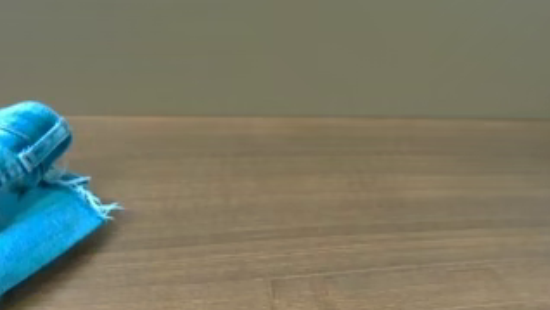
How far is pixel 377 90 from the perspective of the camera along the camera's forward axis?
0.635 meters

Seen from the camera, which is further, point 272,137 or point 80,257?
point 272,137

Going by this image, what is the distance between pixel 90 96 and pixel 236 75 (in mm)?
151

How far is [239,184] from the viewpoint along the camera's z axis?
49.6cm

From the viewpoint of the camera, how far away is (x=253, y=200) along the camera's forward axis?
0.477 metres

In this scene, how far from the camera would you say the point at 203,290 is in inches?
14.65

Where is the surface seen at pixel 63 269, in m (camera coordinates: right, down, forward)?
(-0.142, 0.077, 0.384)

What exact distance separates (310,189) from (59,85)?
0.286 m

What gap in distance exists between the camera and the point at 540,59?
0.638 m

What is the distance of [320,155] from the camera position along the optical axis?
557 millimetres

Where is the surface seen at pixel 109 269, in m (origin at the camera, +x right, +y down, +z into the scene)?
(-0.112, 0.078, 0.386)

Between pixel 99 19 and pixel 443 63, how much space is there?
1.200 ft

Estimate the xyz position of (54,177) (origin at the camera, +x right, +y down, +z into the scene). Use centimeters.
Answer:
(-16.2, 1.7, 42.7)

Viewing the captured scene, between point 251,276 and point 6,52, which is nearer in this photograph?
point 251,276

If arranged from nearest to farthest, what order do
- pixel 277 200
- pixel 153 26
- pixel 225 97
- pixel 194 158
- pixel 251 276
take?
pixel 251 276
pixel 277 200
pixel 194 158
pixel 153 26
pixel 225 97

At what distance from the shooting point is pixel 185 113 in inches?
24.46

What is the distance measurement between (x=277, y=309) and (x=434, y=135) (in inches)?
13.07

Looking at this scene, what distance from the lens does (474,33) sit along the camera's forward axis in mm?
614

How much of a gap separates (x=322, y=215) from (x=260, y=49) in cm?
21.7

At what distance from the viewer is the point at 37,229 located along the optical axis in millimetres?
374

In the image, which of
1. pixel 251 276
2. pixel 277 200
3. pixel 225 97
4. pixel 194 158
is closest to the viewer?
pixel 251 276

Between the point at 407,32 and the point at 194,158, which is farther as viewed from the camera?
the point at 407,32

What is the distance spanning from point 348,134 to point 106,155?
0.807ft
